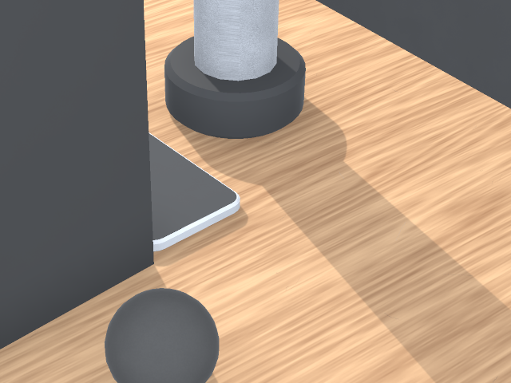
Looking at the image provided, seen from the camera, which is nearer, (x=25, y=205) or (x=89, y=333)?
(x=25, y=205)

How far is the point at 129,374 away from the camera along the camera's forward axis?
0.518 metres

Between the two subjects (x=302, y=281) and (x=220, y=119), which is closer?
(x=302, y=281)

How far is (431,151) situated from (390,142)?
0.027 m

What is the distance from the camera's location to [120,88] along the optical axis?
0.552 m

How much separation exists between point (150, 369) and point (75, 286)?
0.322 feet

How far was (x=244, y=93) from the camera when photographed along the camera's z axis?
0.717 metres

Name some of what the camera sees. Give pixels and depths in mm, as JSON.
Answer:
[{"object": "ball", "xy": [161, 339], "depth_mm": 513}]

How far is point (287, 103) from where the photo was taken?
2.409 ft

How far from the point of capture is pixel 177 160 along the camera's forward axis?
701 millimetres

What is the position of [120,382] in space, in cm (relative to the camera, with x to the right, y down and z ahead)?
(-6.4, 9.0, 52.7)

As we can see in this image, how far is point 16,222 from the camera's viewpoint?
1.778 ft

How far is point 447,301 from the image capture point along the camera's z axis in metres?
0.612

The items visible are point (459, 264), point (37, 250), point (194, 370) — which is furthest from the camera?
point (459, 264)

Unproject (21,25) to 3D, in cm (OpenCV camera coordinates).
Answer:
(-10.2, -7.3, 49.1)

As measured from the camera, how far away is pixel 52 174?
54.4 centimetres

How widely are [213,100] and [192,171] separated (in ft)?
0.176

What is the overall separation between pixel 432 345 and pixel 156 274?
0.157 meters
